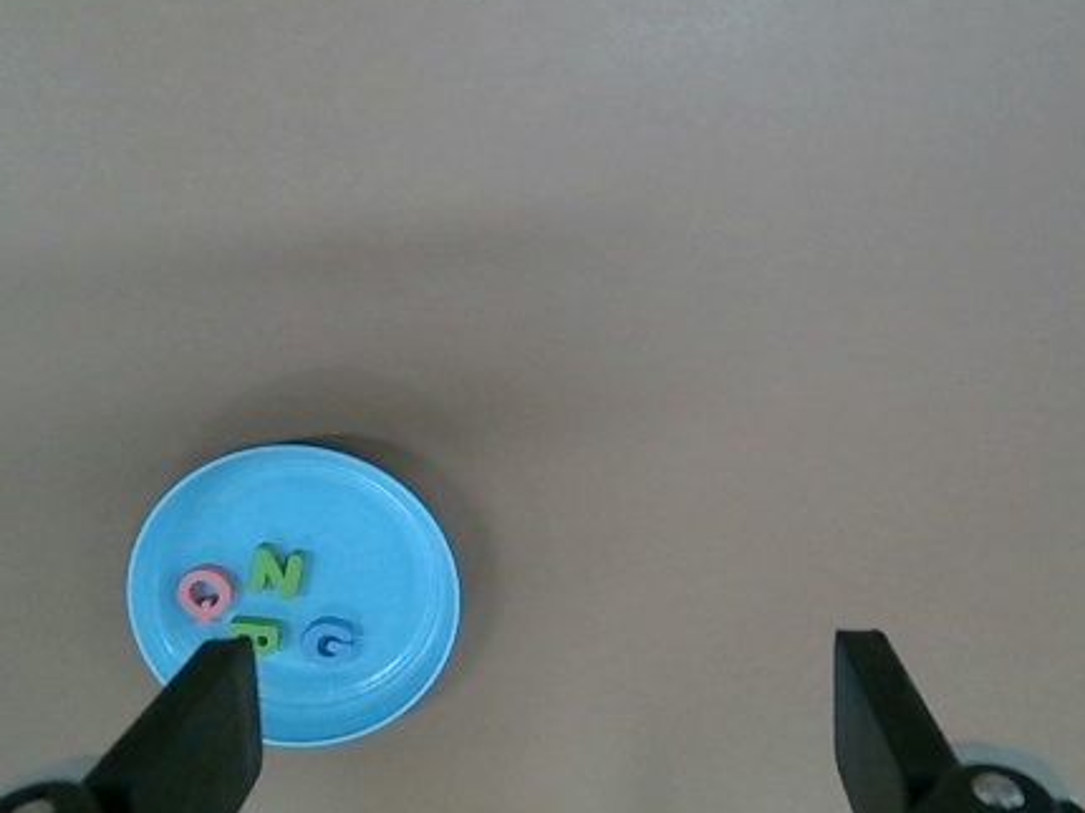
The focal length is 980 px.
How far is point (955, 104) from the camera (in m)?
0.575
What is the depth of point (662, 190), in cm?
57.6
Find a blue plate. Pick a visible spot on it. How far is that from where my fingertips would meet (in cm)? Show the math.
Where the fingertips would meet: pixel (547, 650), depth ≈ 16.4 cm
Blue plate: pixel (399, 566), depth ≈ 60.8 cm
Ahead = object depth - fingertip depth = 60.8 - 16.4 = 44.4 cm
Right of the fingertips ≈ -12.1 cm
Down from the fingertips ≈ 11.0 cm
Straight-line distance = sqrt(ahead^2 + right^2 + down^2) = sqrt(44.4^2 + (-12.1)^2 + 11.0^2) = 47.3 cm
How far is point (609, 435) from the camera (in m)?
0.603
